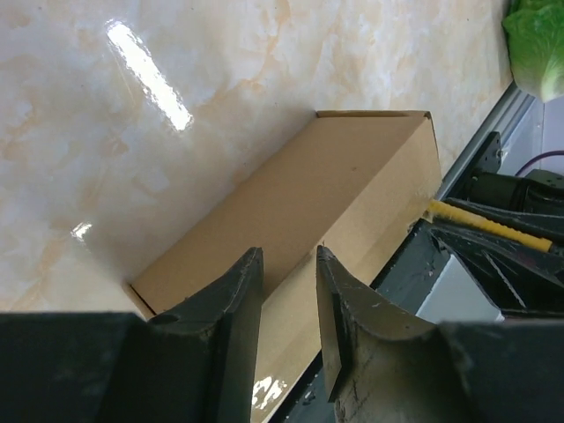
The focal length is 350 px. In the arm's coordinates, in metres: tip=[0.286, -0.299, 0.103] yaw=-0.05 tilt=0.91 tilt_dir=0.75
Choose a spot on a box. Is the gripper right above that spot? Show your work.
Box: at (347, 187)
Going straight down, the gripper lands at: (281, 253)
Gap right in the picture ≈ 0.045 m
Gap up in the picture ≈ 0.023 m
Picture right, in the arm's axes = (cos(yaw), sin(yaw)) = (cos(-0.05), sin(-0.05)) = (0.999, -0.050)
Picture up, in the arm's axes = (-sin(yaw), cos(yaw)) = (0.050, 0.999)
Move = gap right * picture right + gap up * picture up = 0.045 * (0.999, -0.050) + 0.023 * (0.050, 0.999) = (0.046, 0.021) m
Goal = tip + move = (0.286, -0.299) + (0.046, 0.021) = (0.332, -0.278) m
Length of the move = sqrt(0.046^2 + 0.021^2) = 0.051 m
Lined up (within 0.02 m)? 0.051 >= 0.02, so no
